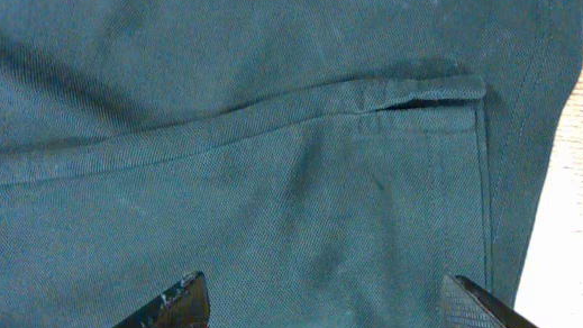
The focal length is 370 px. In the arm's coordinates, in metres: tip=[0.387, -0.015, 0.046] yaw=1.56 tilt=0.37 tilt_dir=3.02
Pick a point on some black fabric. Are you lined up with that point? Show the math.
Black fabric: at (267, 120)
Spot straight below the gripper: (327, 233)
Gap right in the image: about -0.025 m
Gap up in the image: about 0.047 m
Image right, in the arm's axes = (cos(yaw), sin(yaw)) = (cos(1.56), sin(1.56)) = (0.011, 1.000)
Image up, in the arm's axes = (-sin(yaw), cos(yaw)) = (-1.000, 0.011)
Move = gap right * image right + gap up * image up = -0.025 * (0.011, 1.000) + 0.047 * (-1.000, 0.011) = (-0.047, -0.024) m
New position = tip + move = (0.387, -0.015) + (-0.047, -0.024) = (0.340, -0.039) m
Length of the move = sqrt((-0.047)^2 + (-0.024)^2) = 0.053 m
Lined up (within 0.02 m)? 0.053 >= 0.02, so no
